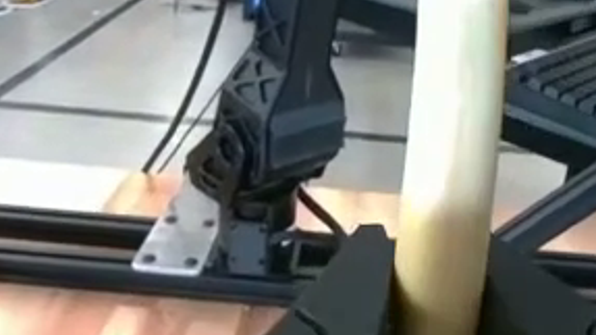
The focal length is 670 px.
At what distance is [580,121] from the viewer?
0.641m

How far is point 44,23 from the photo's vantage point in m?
3.926

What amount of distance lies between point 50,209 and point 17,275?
0.068 meters

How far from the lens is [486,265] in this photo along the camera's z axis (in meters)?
0.088

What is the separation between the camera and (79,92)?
10.180ft

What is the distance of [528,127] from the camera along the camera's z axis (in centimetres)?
69.0

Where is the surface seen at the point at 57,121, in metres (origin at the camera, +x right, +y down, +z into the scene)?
(-0.968, -0.189, 2.841)

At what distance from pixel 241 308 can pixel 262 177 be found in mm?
104

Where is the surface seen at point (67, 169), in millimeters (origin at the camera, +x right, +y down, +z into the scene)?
(-210, 1, 645)

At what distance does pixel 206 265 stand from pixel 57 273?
10.6cm

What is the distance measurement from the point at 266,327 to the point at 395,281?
0.398 meters

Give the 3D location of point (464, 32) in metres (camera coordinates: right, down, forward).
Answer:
(0.021, -0.017, 0.083)

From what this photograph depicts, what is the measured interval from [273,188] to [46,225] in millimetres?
193

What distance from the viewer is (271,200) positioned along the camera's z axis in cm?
47.4

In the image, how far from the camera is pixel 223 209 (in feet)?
1.557

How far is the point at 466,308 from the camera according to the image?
0.087m

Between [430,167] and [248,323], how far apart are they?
0.406 meters

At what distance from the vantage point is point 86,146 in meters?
2.605
